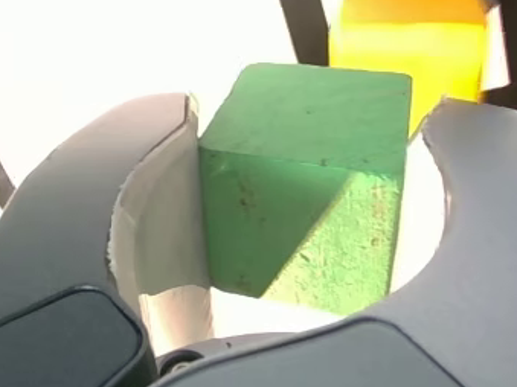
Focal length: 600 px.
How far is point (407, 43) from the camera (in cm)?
16.7
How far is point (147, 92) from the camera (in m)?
0.280
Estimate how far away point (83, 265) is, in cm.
7.7
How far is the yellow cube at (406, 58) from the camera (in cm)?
16.3
